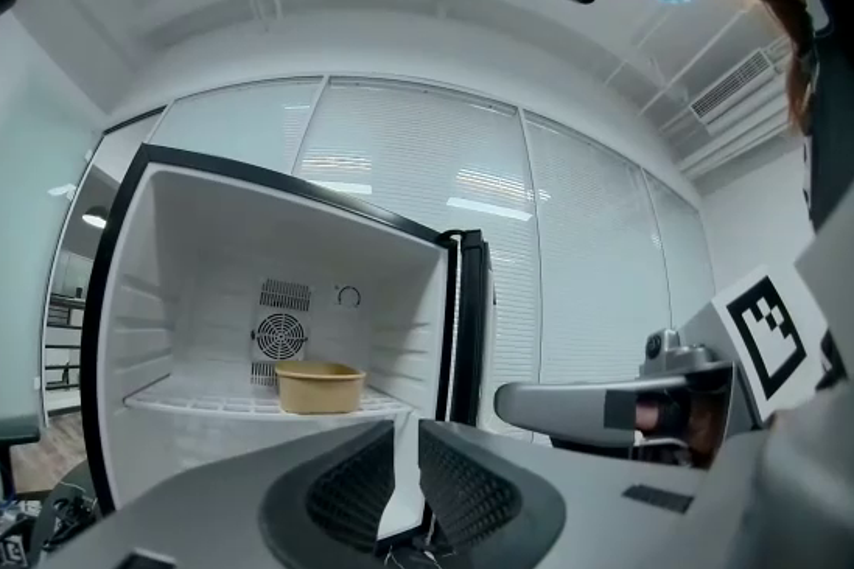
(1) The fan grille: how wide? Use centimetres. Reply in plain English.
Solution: The true width of the fan grille is 8.5 centimeters.
